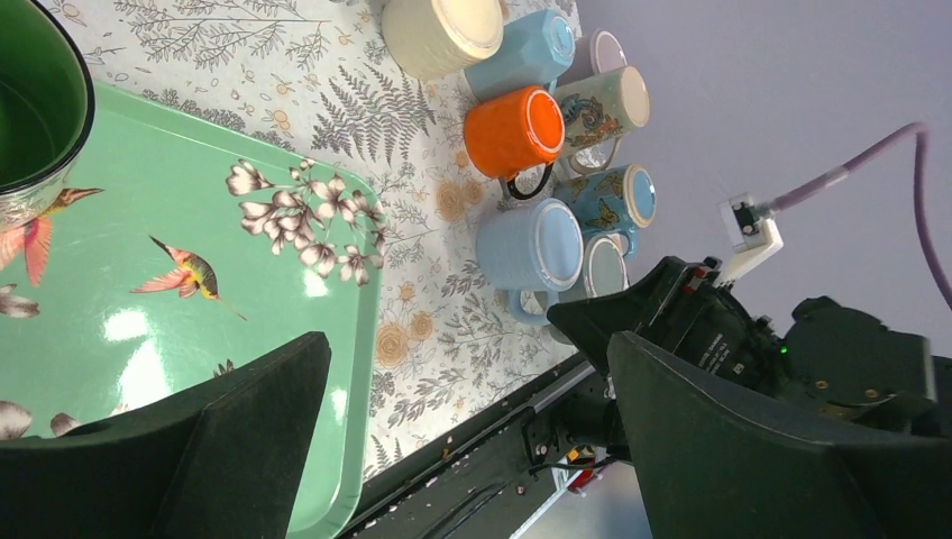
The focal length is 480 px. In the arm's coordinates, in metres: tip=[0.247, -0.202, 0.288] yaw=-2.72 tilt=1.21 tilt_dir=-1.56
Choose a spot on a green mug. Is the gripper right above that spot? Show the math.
Green mug: pixel (39, 106)
Where the gripper would land: (193, 342)
Offset right in the picture ≈ -0.096 m
Offset up in the picture ≈ 0.131 m
Picture right, in the arm's axes = (cos(yaw), sin(yaw)) = (cos(-2.72), sin(-2.72)) = (-0.912, -0.409)
Picture up, in the arm's axes = (-sin(yaw), cos(yaw)) = (0.409, -0.912)
Move = offset right × picture right + offset up × picture up = -0.096 × (-0.912, -0.409) + 0.131 × (0.409, -0.912) = (0.141, -0.080) m
Goal = tip + move = (0.247, -0.202) + (0.141, -0.080) = (0.388, -0.282) m
Distance to move = √(0.141² + (-0.080)²) = 0.162 m
Lined up (within 0.02 m)? 0.162 ≥ 0.02, so no
